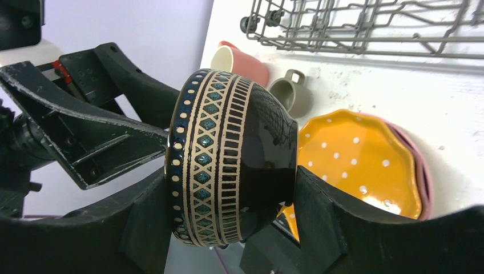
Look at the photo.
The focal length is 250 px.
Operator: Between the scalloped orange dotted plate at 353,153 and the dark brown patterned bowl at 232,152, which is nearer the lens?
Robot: the dark brown patterned bowl
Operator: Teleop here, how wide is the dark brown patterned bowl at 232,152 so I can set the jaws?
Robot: 6.6 cm
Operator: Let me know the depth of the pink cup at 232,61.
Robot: 44.3 cm
